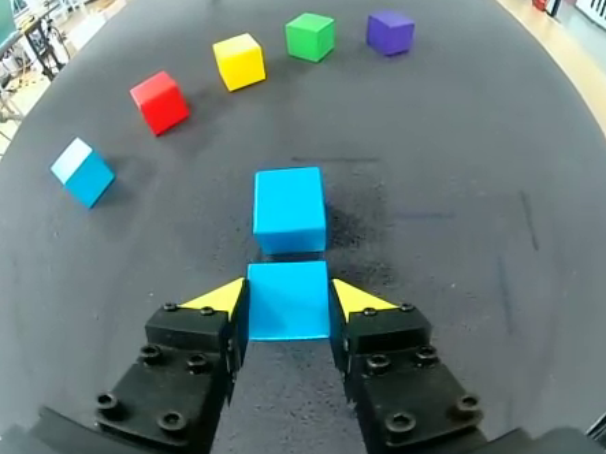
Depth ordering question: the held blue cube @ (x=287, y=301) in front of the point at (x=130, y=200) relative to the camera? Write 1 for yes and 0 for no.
1
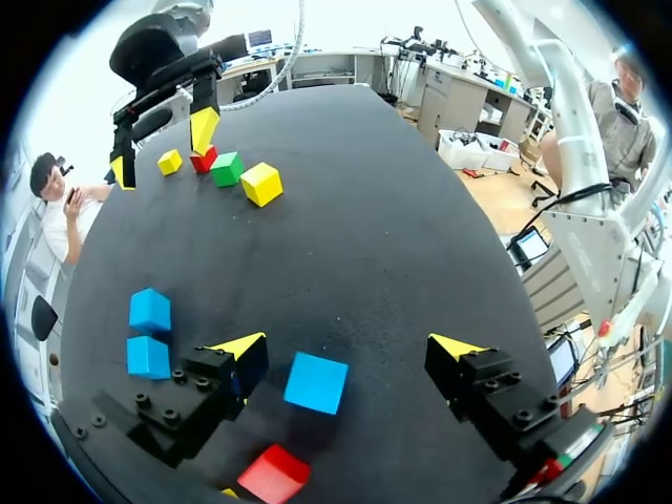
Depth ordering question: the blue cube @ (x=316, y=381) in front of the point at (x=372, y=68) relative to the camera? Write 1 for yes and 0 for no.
1
